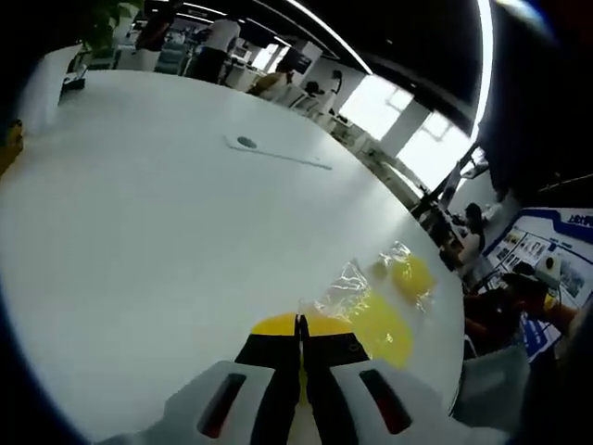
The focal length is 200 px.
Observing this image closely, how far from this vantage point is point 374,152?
176.09 inches

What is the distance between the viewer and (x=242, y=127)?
1.270 ft

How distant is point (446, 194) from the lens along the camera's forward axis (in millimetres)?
785

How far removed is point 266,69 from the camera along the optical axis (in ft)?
15.76

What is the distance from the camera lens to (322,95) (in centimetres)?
290.8

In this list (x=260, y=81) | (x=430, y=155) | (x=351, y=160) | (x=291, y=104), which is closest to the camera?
(x=351, y=160)

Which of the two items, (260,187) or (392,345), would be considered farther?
(260,187)

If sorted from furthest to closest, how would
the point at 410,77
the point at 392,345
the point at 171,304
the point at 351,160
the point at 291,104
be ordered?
the point at 410,77 → the point at 291,104 → the point at 351,160 → the point at 392,345 → the point at 171,304

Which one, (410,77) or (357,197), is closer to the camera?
(357,197)

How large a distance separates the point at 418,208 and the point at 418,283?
844mm

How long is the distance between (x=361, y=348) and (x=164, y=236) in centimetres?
15.5

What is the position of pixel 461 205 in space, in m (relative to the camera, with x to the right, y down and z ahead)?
(3.675, -0.394, 3.345)

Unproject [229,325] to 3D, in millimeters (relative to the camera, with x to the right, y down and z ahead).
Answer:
(-49, 71, 116)

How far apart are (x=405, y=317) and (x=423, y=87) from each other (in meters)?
4.83

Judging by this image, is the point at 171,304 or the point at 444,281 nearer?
the point at 171,304

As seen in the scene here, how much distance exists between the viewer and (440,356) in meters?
0.20

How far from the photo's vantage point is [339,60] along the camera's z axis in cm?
468.6

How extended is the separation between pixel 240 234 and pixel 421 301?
32.3 centimetres

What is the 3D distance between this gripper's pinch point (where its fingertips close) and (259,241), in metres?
0.08

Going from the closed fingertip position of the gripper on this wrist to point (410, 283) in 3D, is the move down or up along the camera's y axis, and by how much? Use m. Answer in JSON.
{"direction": "down", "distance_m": 0.041}

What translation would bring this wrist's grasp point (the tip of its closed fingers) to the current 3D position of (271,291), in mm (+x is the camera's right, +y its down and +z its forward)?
(-22, 7, 33)

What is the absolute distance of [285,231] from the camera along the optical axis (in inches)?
8.80

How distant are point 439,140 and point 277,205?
205.52 inches

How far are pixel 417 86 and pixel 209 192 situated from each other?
16.684ft

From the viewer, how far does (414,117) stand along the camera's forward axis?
12.764ft

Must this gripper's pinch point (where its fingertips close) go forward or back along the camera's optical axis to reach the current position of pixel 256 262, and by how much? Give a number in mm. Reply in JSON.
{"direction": "forward", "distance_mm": 45}

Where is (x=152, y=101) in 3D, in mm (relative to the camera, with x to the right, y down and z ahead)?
(-317, -258, 266)
